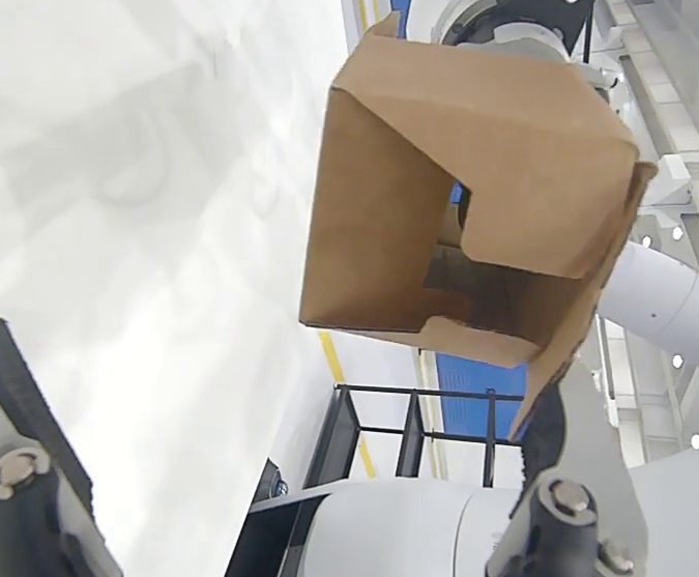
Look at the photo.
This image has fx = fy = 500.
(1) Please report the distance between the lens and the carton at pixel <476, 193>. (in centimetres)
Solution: 13.3 cm
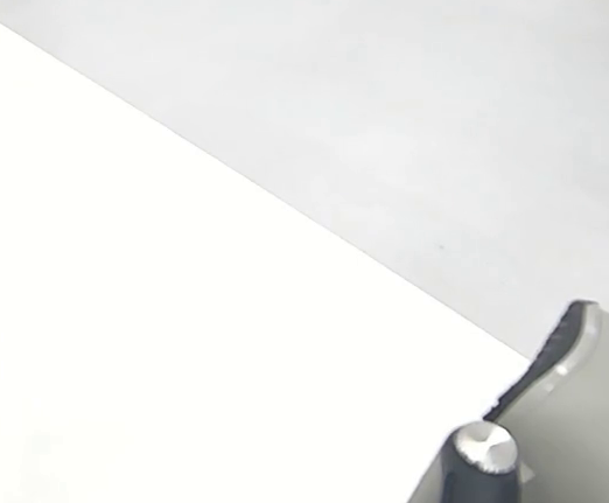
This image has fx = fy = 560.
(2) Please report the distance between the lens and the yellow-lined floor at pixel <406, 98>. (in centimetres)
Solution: 144.7 cm
